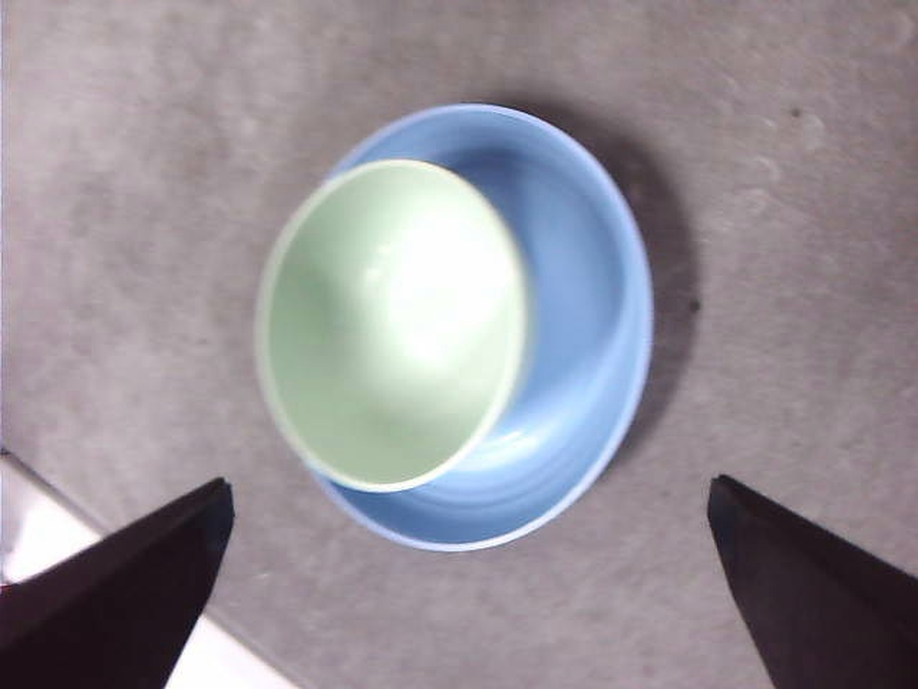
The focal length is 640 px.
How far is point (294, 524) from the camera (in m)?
0.365
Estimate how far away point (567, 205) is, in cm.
29.0
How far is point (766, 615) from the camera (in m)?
0.103
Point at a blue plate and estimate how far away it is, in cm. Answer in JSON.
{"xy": [562, 429], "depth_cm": 28.4}
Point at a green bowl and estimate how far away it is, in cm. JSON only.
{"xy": [393, 316], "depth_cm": 33.2}
